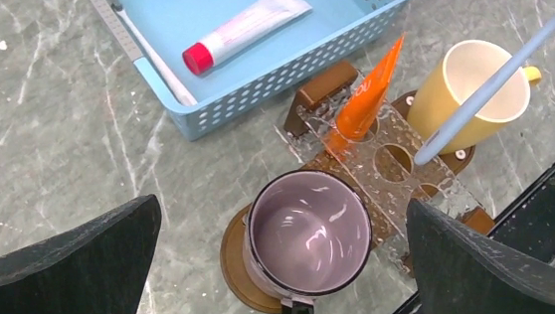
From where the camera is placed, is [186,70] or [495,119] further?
[186,70]

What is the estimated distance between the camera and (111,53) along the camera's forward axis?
452 millimetres

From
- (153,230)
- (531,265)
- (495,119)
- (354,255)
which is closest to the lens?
(531,265)

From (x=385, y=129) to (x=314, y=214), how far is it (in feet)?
0.316

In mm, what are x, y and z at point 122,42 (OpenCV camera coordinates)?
(-129, -96, 365)

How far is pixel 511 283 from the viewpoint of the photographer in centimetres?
7.5

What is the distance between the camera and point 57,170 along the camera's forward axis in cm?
39.9

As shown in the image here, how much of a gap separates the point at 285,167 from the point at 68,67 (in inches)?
9.45

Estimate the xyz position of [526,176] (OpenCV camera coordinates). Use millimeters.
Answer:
(287, 22, 478)

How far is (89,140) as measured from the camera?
16.27 inches

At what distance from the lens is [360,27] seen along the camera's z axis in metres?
0.422

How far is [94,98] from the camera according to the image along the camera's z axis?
43.0 cm

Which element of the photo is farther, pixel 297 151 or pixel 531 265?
pixel 297 151

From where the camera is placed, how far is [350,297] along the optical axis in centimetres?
39.6

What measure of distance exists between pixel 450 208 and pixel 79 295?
1.043ft

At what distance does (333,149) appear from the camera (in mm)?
358

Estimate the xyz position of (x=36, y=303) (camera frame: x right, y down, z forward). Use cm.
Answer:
(-4.5, 2.8, 8.2)

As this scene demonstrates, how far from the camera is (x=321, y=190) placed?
328 mm

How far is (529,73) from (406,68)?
0.155 meters

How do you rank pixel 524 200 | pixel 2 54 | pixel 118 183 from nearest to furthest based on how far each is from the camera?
1. pixel 118 183
2. pixel 2 54
3. pixel 524 200

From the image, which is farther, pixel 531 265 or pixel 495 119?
pixel 495 119

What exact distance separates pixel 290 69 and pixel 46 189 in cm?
24.7

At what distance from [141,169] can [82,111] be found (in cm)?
8.3
